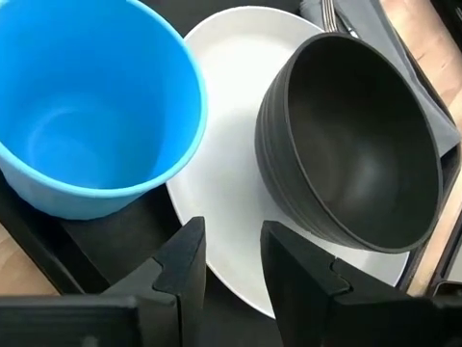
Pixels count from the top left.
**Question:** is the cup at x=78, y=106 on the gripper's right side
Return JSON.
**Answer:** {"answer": false}

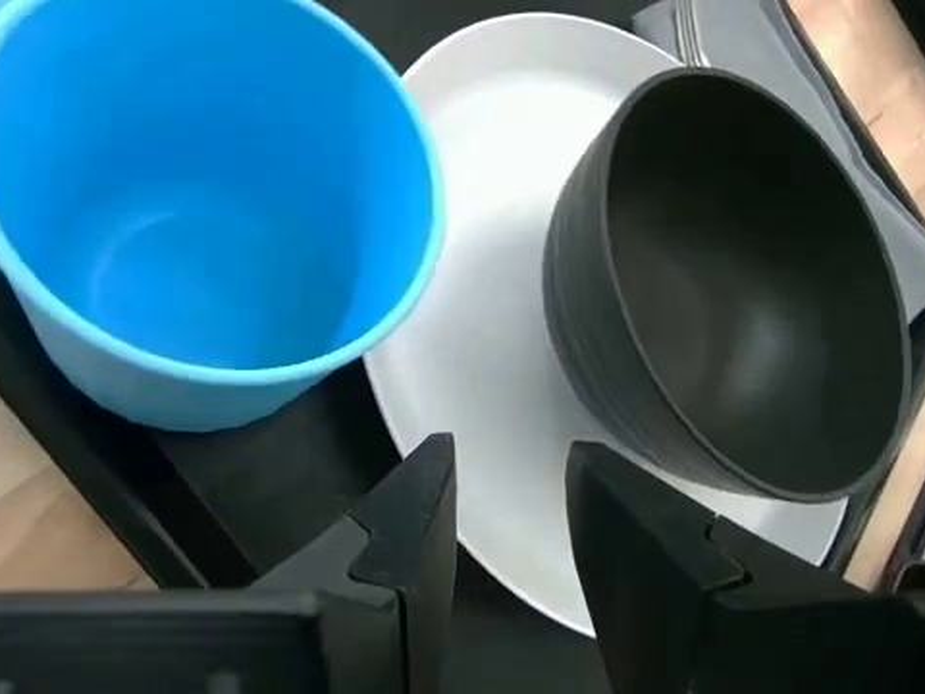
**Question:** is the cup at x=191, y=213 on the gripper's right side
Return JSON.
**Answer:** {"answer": false}

